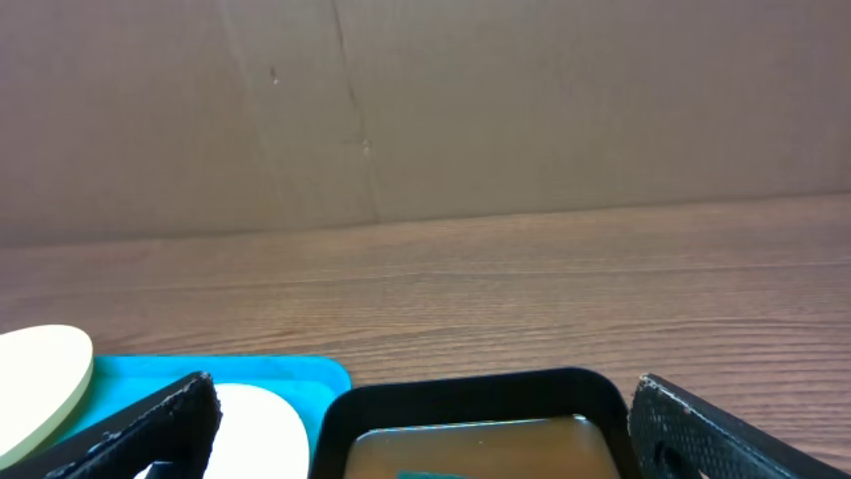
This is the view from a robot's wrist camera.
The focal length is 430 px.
* **fingertip approach distance the brown liquid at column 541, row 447:** 0.126 m
* **the brown liquid left or right of hand:** right
* **the brown liquid height off gripper centerline, wrist view:** down: 0.169 m
